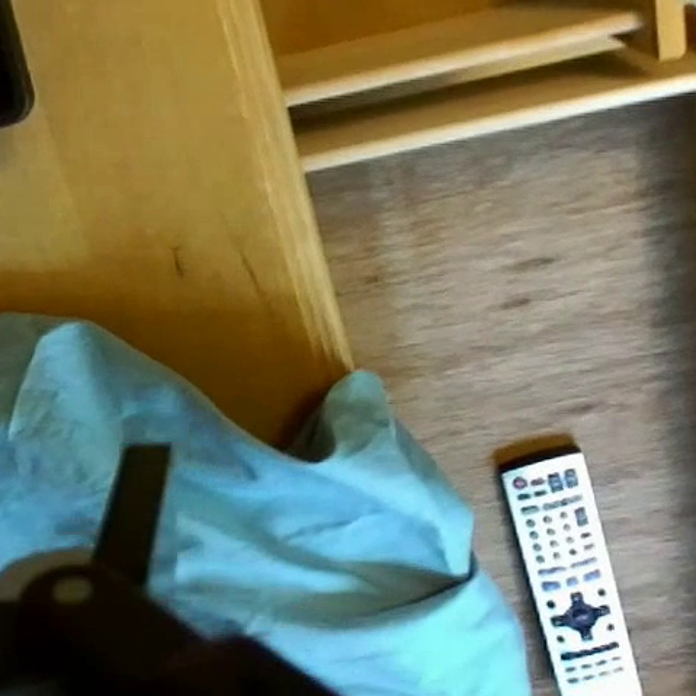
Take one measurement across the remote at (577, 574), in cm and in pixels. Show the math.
True span ≈ 5.3 cm
Opposite edges: (530, 587), (613, 565)
Span in pixels = √((613 - 530)² + (587 - 565)²) = 86 px
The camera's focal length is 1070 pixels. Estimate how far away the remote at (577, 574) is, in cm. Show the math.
Distance = focal length · true span / span in pixels = 1070 · 5.3 / 86 = 65.9 cm
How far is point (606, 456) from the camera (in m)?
0.65
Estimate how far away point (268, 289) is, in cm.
48.5
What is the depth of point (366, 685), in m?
0.51
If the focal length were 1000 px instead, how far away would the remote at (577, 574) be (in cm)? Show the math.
Distance = focal length · true span / span in pixels = 1000 · 5.3 / 86 = 61.6 cm
